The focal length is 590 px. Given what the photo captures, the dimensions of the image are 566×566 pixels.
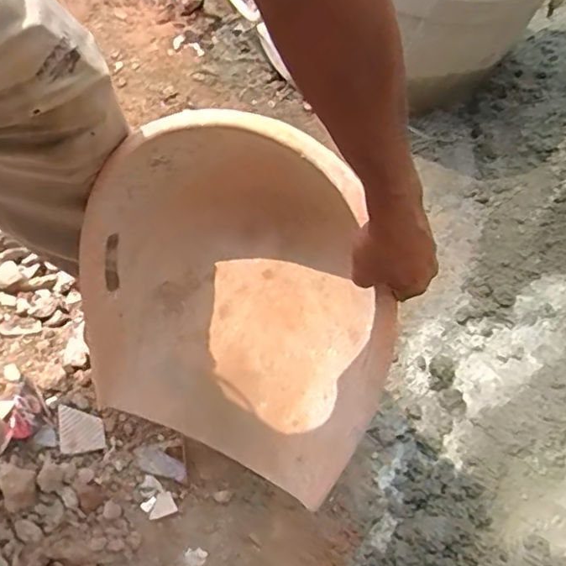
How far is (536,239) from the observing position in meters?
1.13

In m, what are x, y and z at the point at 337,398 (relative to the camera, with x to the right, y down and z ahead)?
(0.063, 0.135, 0.685)

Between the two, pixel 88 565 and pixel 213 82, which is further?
pixel 213 82

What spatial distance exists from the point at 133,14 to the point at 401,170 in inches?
45.61

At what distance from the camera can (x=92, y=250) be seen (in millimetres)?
787

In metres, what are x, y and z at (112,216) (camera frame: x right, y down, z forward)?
(-0.224, -0.087, 0.761)

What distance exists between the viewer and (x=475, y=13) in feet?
3.36

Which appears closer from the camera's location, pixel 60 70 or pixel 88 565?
pixel 60 70

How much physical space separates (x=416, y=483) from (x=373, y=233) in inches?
22.17

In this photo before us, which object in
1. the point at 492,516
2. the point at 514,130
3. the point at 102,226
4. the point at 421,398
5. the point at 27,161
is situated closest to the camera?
the point at 27,161

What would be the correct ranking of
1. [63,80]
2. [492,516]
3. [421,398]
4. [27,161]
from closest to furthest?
[63,80] < [27,161] < [492,516] < [421,398]

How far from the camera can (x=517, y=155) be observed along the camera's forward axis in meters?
1.19

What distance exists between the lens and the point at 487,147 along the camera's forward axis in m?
1.23

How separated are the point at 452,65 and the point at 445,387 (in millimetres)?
628

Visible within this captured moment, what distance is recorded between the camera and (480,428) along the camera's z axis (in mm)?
967

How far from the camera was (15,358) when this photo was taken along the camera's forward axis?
0.94 metres

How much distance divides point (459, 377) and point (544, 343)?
169mm

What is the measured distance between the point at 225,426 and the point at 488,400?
0.48 m

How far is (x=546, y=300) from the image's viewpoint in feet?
3.59

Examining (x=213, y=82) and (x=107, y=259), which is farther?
(x=213, y=82)

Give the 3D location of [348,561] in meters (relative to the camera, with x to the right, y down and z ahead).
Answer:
(0.097, 0.411, 0.865)

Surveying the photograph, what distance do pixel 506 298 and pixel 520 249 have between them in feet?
0.34

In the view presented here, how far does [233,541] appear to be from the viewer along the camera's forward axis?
0.85 metres
